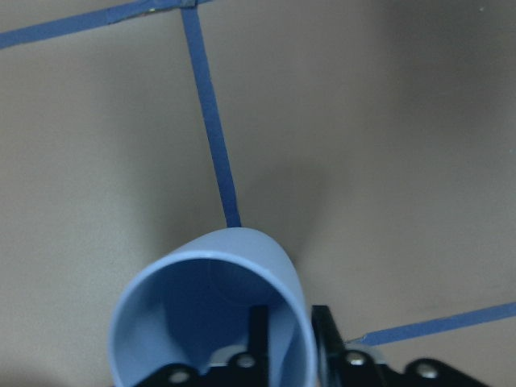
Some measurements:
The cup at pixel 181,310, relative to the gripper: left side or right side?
Left
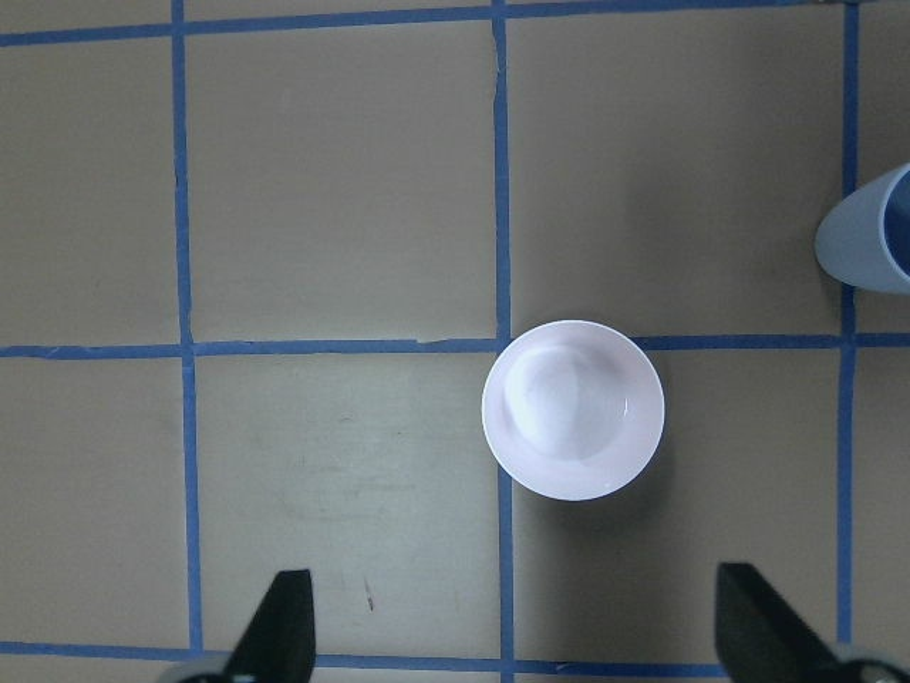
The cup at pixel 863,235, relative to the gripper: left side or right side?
Right
